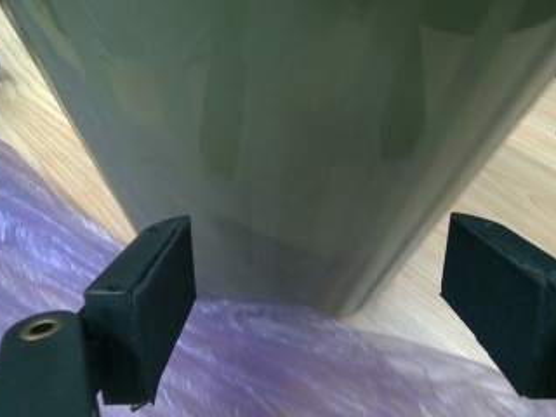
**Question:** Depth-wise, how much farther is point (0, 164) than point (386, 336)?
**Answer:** 5.6 centimetres

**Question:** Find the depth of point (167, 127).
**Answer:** 10.0 centimetres

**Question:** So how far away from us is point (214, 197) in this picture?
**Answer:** 11.9 centimetres

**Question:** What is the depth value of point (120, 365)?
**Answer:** 6.7 centimetres

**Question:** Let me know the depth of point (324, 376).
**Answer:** 17.5 centimetres

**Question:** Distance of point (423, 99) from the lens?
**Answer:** 8.3 centimetres

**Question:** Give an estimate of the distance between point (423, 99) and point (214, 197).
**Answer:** 6.7 centimetres

